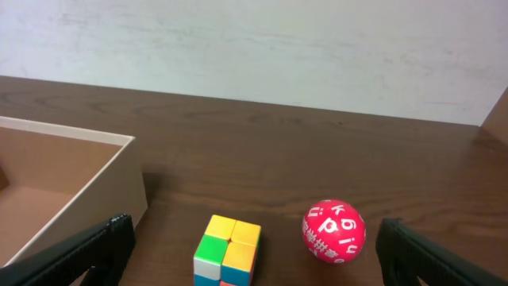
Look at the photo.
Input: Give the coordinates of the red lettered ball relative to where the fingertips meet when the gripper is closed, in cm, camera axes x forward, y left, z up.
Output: (14.6, -7.8, -4.9)
